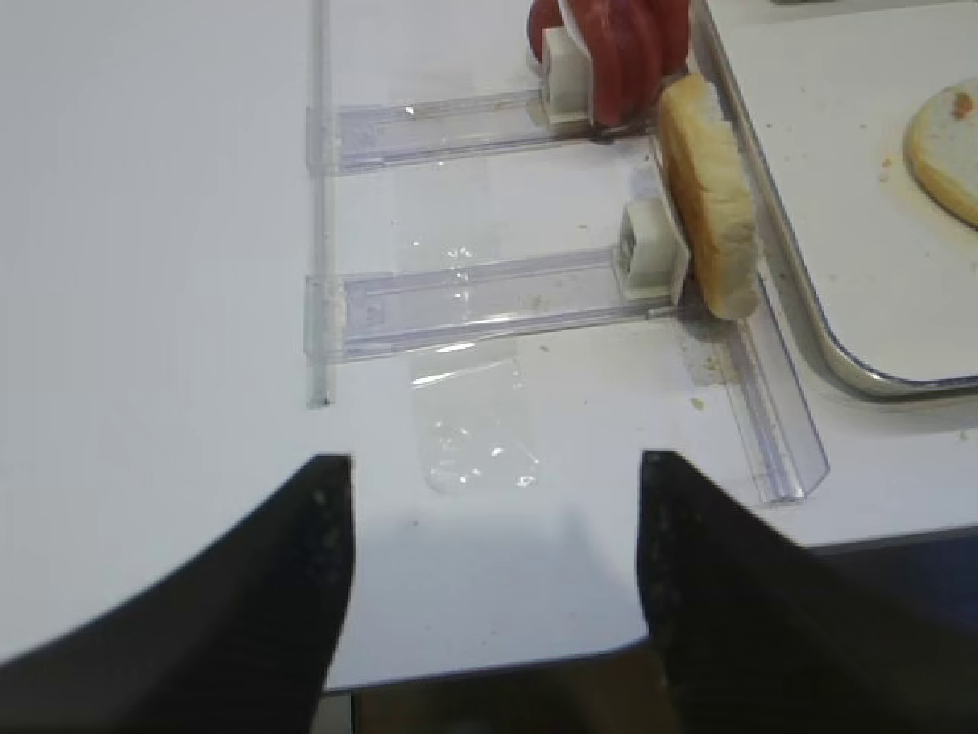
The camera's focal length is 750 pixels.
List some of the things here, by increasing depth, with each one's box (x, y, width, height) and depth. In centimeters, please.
bread slice: [659, 75, 99, 245]; 24.2 cm
white plastic block: [619, 197, 70, 106]; 28.6 cm
red tomato slice: [572, 0, 53, 127]; 31.6 cm
clear acrylic rack: [306, 0, 522, 502]; 31.6 cm
red tomato slice: [627, 2, 36, 113]; 32.2 cm
bread slice: [906, 78, 72, 148]; 32.9 cm
white plastic block: [542, 28, 49, 97]; 33.3 cm

